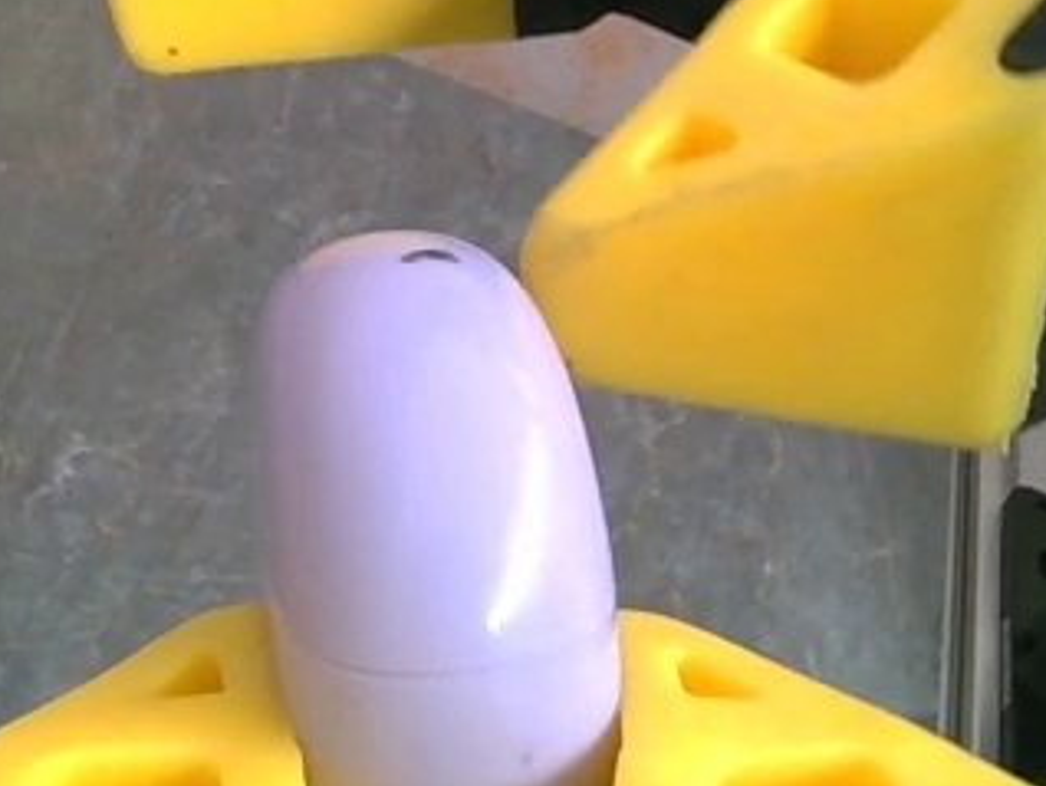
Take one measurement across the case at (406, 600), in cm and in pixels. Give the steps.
Real size ≈ 1.9 cm
Endpoints: (272, 616), (612, 576)
Apparent size = sqrt((612 - 272)^2 + (616 - 576)^2) = 342 px
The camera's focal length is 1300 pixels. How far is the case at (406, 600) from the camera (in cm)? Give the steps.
Distance from the camera = focal length * real size / apparent size = 1300 * 1.9 / 342 = 7.2 cm
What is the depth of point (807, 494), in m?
0.549
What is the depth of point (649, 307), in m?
0.094
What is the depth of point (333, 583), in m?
0.069
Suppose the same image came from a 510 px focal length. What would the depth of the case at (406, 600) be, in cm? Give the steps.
Distance from the camera = focal length * real size / apparent size = 510 * 1.9 / 342 = 2.8 cm
